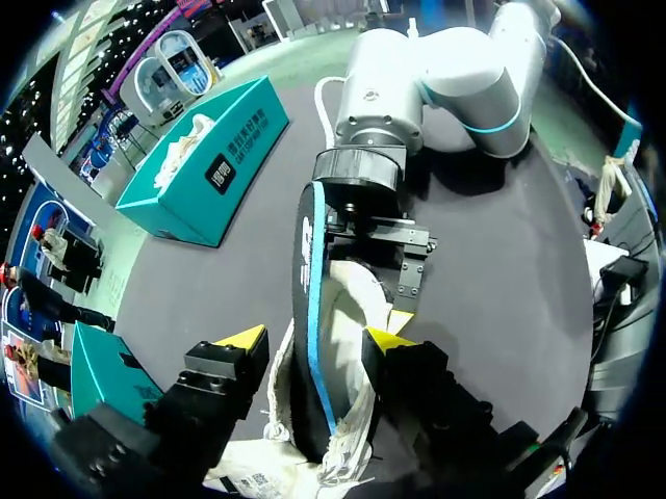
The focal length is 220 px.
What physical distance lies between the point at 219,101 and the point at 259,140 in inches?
8.75

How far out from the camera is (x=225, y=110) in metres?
0.465

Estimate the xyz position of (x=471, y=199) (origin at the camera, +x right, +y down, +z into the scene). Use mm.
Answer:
(211, -72, 261)

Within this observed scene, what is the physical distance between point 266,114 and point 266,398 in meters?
0.513

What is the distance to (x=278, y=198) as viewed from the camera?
364mm

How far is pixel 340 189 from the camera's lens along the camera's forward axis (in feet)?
0.480

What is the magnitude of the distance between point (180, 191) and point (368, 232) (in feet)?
0.879

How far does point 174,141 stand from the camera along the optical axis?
447 mm

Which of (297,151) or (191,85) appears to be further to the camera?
(191,85)

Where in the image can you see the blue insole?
(311,303)

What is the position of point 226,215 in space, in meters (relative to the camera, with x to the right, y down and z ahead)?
(-0.174, -0.058, 0.359)

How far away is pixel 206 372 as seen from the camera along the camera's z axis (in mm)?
68

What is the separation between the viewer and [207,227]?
12.78 inches

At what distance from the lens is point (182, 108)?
419.6 cm

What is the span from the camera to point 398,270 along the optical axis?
25.1 centimetres

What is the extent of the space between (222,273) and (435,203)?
1.114 feet

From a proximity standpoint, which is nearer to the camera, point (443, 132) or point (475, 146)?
point (475, 146)

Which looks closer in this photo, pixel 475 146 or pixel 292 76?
pixel 475 146
